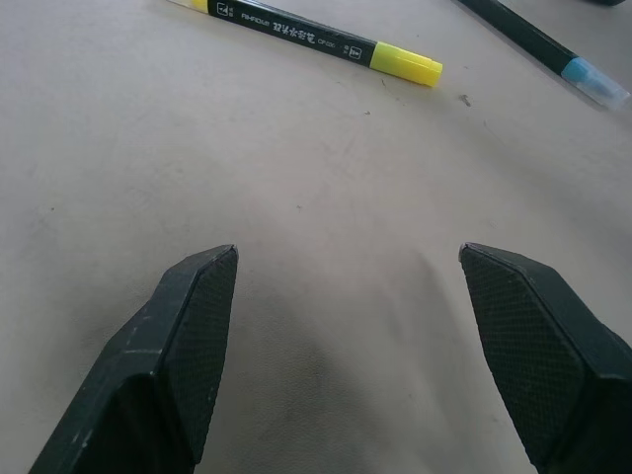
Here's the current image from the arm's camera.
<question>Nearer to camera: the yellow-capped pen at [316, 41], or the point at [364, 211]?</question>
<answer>The point at [364, 211].</answer>
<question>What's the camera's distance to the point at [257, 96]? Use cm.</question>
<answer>15.1cm.</answer>
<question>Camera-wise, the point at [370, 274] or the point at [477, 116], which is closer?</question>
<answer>The point at [370, 274].</answer>
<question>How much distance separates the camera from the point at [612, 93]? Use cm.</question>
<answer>18.8cm.</answer>
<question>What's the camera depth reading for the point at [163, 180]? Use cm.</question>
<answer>12.3cm.</answer>
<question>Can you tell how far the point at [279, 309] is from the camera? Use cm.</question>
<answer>10.7cm.</answer>
